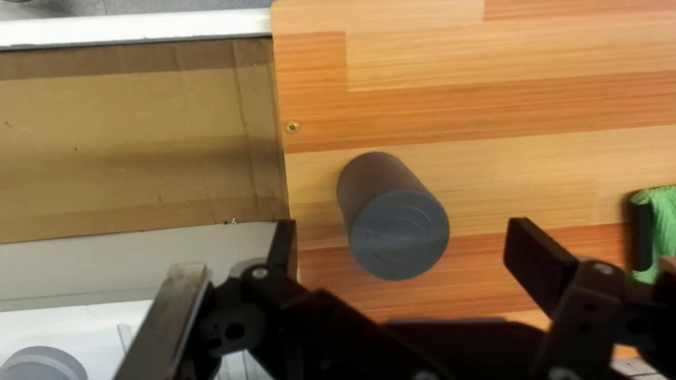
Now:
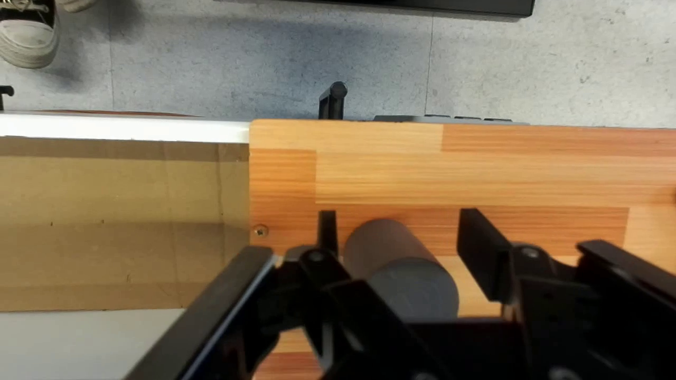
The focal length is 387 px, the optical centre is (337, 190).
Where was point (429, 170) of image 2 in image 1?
[470, 44]
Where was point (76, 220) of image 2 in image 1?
[99, 143]
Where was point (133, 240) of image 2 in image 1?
[159, 159]
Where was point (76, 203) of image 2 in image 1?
[96, 125]
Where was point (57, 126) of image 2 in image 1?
[63, 29]
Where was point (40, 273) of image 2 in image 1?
[74, 199]
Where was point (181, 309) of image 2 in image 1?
[217, 225]
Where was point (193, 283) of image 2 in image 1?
[224, 199]
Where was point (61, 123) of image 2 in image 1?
[67, 25]
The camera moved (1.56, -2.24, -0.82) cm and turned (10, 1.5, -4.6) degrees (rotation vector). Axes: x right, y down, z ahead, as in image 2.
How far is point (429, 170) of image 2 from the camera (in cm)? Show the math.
Match in image 1: (470, 44)
Lens distortion: small
Corrected for the turn = (470, 44) rotated by (-10, -1.5, 4.6) degrees = (461, 128)
Parallax in y = 128 − 170 = -42 px
Pixels from centre = 128 − 190 = -62 px
Depth = (focal length × move down − pixels from centre × move ahead) / parallax = (387 × (-2.24) − (-62) × (-0.82)) / (-42) = (-866.88 − 50.84) / (-42) = -917.72 / (-42) = 21.9 cm
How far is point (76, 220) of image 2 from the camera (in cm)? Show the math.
Match in image 1: (99, 143)
Lens distortion: small
Corrected for the turn = (99, 143) rotated by (-10, -1.5, 4.6) degrees = (89, 191)
Parallax in y = 191 − 220 = -29 px
Pixels from centre = 191 − 190 = 1 px
Depth = (focal length × move down − pixels from centre × move ahead) / parallax = (387 × (-2.24) − 1 × (-0.82)) / (-29) = (-866.88 − (-0.82)) / (-29) = -866.06 / (-29) = 29.9 cm
